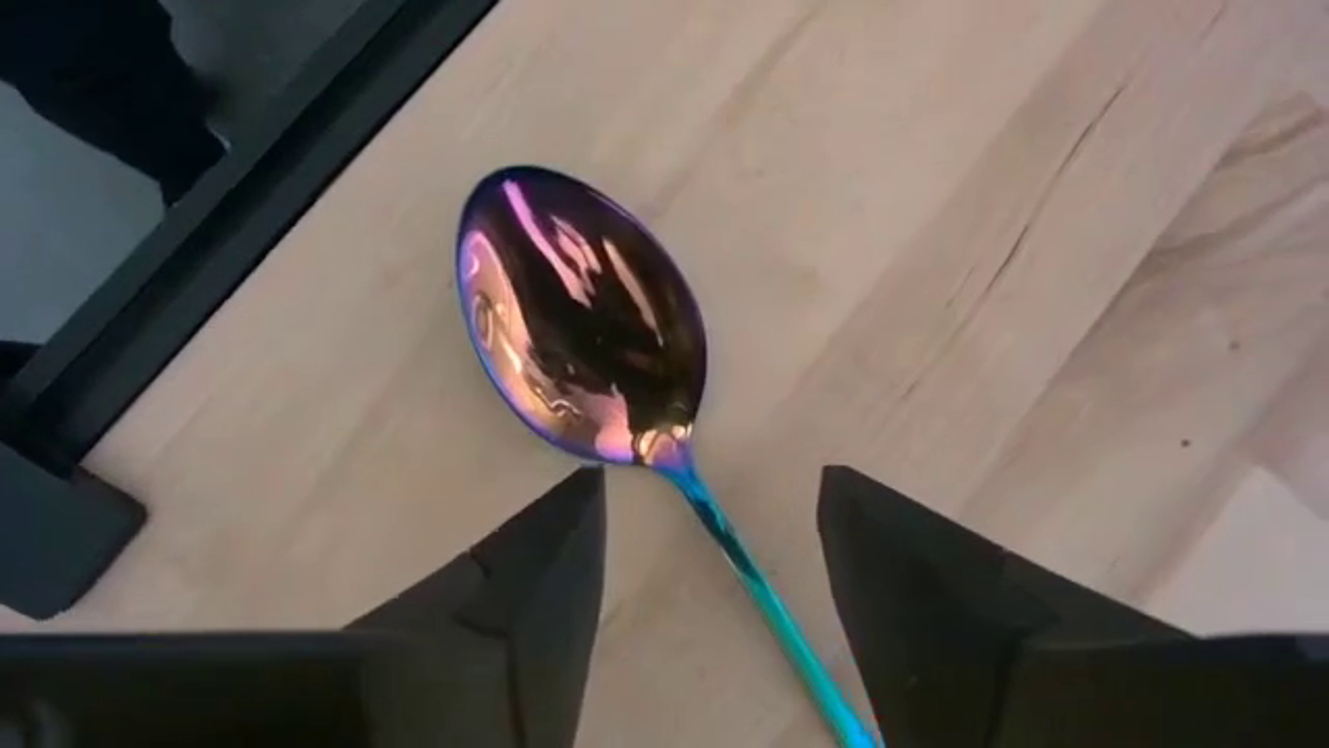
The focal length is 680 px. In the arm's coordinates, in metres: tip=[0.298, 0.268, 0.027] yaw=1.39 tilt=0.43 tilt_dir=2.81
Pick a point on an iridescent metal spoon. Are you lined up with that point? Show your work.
Iridescent metal spoon: at (586, 318)
Spot straight below the gripper: (698, 474)
Gap right in the image ≈ -0.023 m
Gap up in the image ≈ 0.030 m
Image right, in the arm's axes = (cos(yaw), sin(yaw)) = (cos(1.39), sin(1.39)) = (0.180, 0.984)
Image up, in the arm's axes = (-sin(yaw), cos(yaw)) = (-0.984, 0.180)
Move = gap right * image right + gap up * image up = -0.023 * (0.180, 0.984) + 0.030 * (-0.984, 0.180) = (-0.034, -0.017) m
Target = tip + move = (0.298, 0.268) + (-0.034, -0.017) = (0.264, 0.251) m
Length of the move = sqrt((-0.034)^2 + (-0.017)^2) = 0.038 m
Lined up (within 0.02 m)? 0.038 >= 0.02, so no
